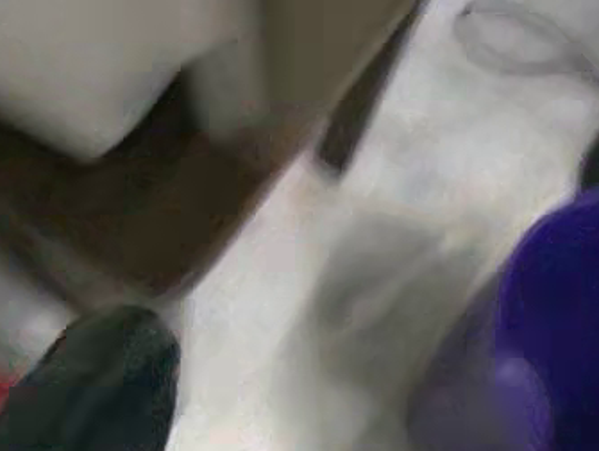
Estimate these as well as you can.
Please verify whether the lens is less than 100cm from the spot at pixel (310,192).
Yes.
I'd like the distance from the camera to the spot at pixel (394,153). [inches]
35.5in.
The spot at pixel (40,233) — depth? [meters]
0.327m.
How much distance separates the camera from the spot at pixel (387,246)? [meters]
0.851m.
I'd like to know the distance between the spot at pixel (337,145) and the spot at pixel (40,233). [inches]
20.1in.
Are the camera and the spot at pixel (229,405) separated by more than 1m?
No.
